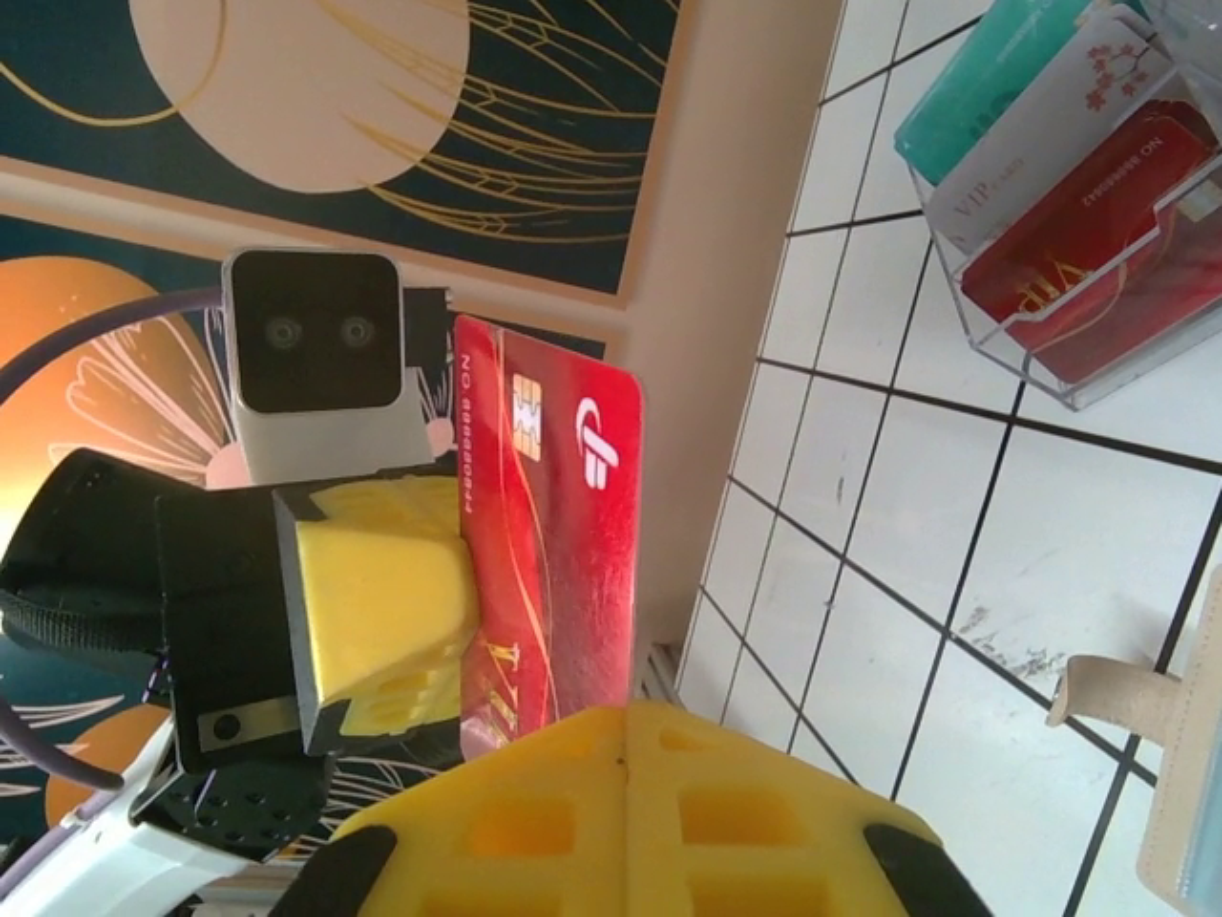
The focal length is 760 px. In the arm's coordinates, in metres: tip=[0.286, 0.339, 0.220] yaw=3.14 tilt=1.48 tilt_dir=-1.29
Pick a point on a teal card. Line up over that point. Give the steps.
Teal card: pixel (993, 86)
Spot straight below the gripper: right of the picture
Gap right in the picture ~ 0.042 m (measured in the arm's xy plane; from this camera angle, the point appears left of the landing spot)
Gap up in the picture ~ 0.253 m
Picture right, in the arm's axes = (cos(yaw), sin(yaw)) = (cos(3.14), sin(3.14)) = (-1.000, 0.002)
Picture up, in the arm's axes = (-sin(yaw), cos(yaw)) = (-0.002, -1.000)
Move = gap right * picture right + gap up * picture up = 0.042 * (-1.000, 0.002) + 0.253 * (-0.002, -1.000) = (-0.043, -0.253) m
Goal = tip + move = (0.286, 0.339) + (-0.043, -0.253) = (0.243, 0.086) m
Distance to move = sqrt((-0.043)**2 + (-0.253)**2) = 0.257 m
Lined up before moving (within 0.02 m)? 0.257 >= 0.02, so no
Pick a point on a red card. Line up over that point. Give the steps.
Red card: pixel (1089, 239)
Spot straight below the gripper: right of the picture
Gap right in the picture ~ 0.020 m (measured in the arm's xy plane; from this camera angle, the point appears left of the landing spot)
Gap up in the picture ~ 0.184 m
Picture right, in the arm's axes = (cos(yaw), sin(yaw)) = (cos(3.14), sin(3.14)) = (-1.000, 0.002)
Picture up, in the arm's axes = (-sin(yaw), cos(yaw)) = (-0.002, -1.000)
Move = gap right * picture right + gap up * picture up = 0.020 * (-1.000, 0.002) + 0.184 * (-0.002, -1.000) = (-0.020, -0.184) m
Goal = tip + move = (0.286, 0.339) + (-0.020, -0.184) = (0.266, 0.155) m
Distance to move = sqrt((-0.020)**2 + (-0.184)**2) = 0.185 m
Lined up before moving (within 0.02 m)? 0.185 >= 0.02, so no
